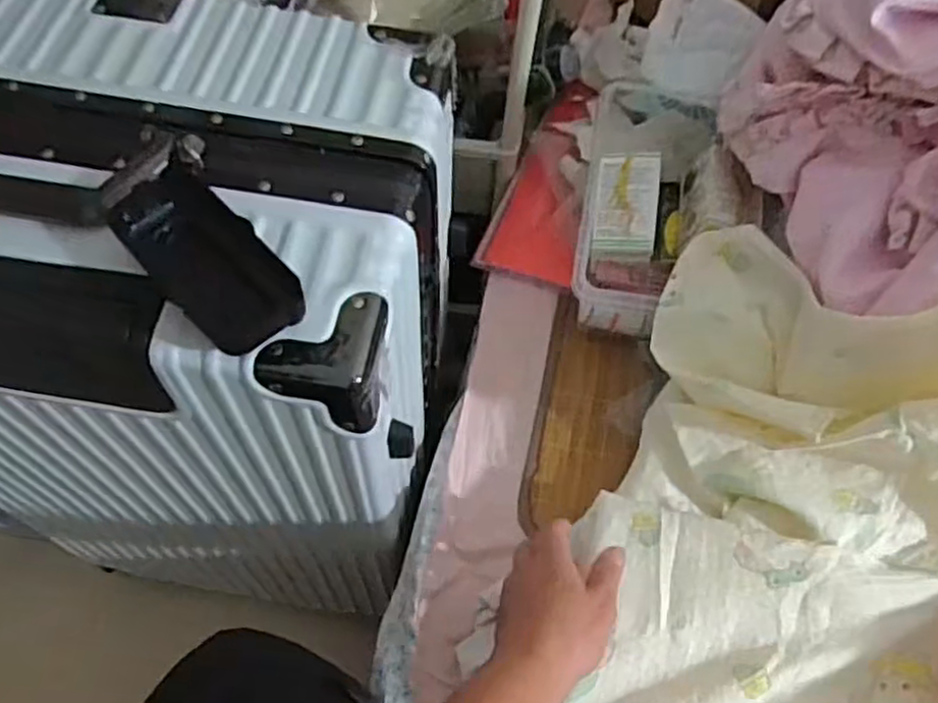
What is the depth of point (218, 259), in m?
0.359
